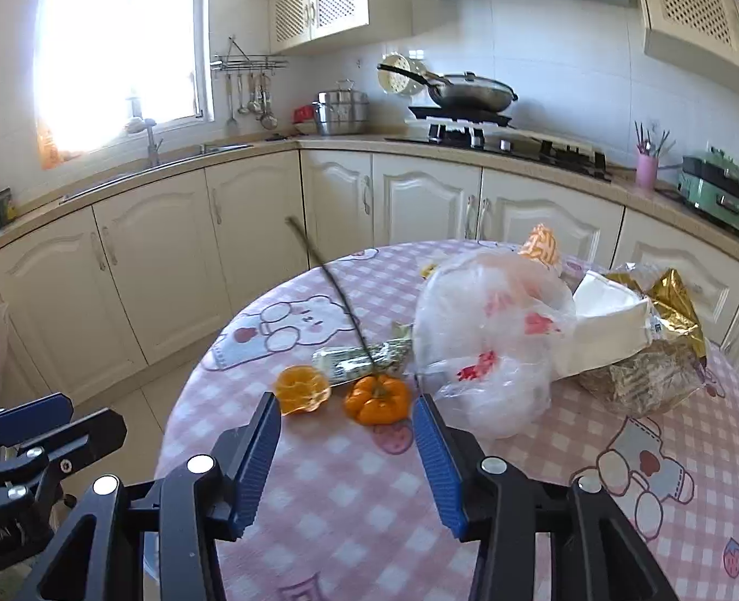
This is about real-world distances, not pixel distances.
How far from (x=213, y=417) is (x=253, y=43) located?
6.690 ft

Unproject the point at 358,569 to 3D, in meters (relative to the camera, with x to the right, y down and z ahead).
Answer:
(-0.002, 0.122, 0.117)

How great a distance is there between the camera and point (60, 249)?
28.38 inches

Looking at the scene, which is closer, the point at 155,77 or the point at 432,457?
the point at 432,457

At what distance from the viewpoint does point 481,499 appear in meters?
0.069

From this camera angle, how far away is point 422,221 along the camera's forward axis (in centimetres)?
106.3

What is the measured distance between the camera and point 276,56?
1.540 meters

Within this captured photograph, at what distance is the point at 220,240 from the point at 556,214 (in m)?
1.138

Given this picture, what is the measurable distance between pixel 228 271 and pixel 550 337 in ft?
4.234

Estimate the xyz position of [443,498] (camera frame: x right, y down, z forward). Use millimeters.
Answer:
(21, 53, 79)

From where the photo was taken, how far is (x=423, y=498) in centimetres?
15.2

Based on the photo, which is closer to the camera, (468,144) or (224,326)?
(468,144)

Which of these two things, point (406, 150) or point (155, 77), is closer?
point (406, 150)

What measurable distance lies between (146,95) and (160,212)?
956 mm

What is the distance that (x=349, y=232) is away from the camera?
51.89 inches

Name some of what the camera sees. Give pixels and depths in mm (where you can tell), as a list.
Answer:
- green-white wrapper [362, 357]: 229 mm
- thin twig [334, 283]
- sink [172, 161]
- clear plastic bag [491, 338]
- white paper [602, 322]: 185 mm
- pot [343, 112]: 1481 mm

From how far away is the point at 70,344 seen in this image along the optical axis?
0.826 m

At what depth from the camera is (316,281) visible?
355 mm
